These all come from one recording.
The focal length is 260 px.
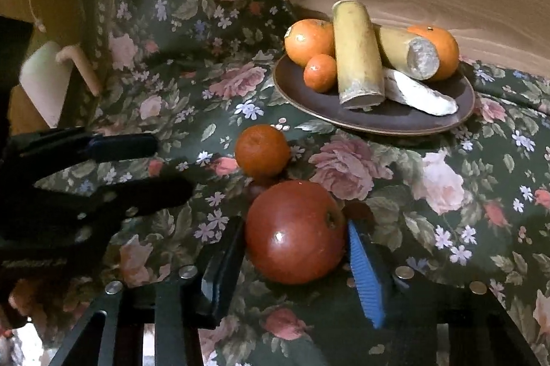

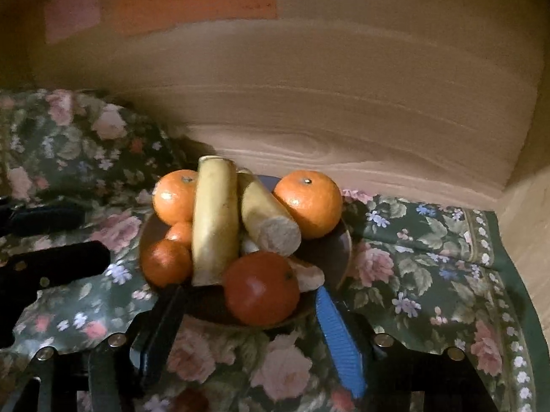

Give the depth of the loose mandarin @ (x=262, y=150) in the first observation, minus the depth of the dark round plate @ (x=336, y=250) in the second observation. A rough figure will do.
-63 mm.
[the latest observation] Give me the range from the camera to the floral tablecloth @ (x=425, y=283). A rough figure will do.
Roughly 199 mm.
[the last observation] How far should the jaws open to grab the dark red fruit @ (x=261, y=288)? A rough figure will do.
Roughly 47 mm.
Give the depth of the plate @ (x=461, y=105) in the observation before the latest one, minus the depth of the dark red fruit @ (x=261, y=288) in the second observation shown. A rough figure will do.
34 mm.
